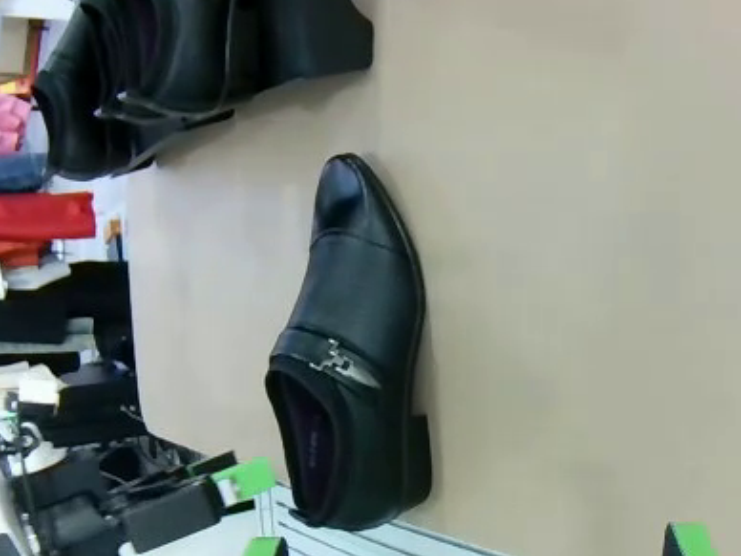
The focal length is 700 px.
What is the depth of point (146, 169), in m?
0.836
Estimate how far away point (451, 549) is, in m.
0.707
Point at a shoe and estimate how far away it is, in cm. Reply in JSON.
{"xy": [340, 377], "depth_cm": 45.5}
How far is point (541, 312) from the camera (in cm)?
42.9
